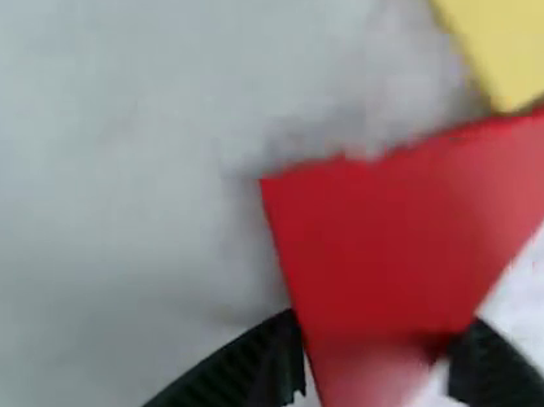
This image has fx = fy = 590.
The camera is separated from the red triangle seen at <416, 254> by 11.7 centimetres.
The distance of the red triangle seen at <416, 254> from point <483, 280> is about 1.6 centimetres.
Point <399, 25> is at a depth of 11.4 centimetres.
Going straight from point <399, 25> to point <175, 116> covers 4.8 centimetres.
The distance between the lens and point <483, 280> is 12.0 centimetres.
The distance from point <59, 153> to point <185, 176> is 2.7 centimetres.
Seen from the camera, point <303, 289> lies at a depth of 11.7 centimetres.
